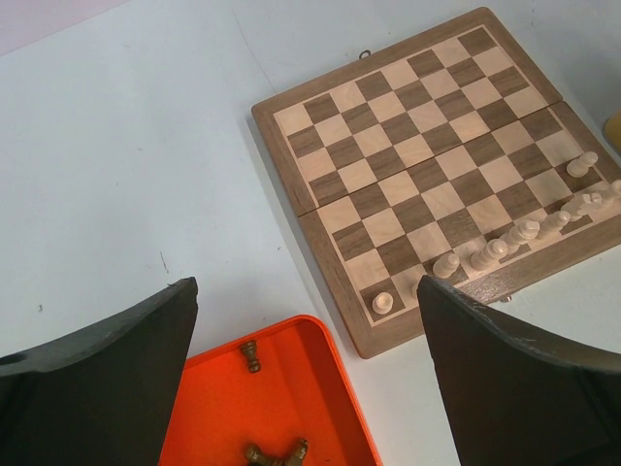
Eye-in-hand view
- remaining fingertip advance to the board located at (x=412, y=152) (centimeters): 21.7
- the board located at (x=412, y=152) offset from gripper (L/R) (centimeters; use signs: + is right): 10.0
- the pale pawn located at (x=578, y=167) distance from lens (centimeters): 33.7
- sideways alignment to the pale pawn located at (x=578, y=167) (centimeters; count right as positive): 24.1
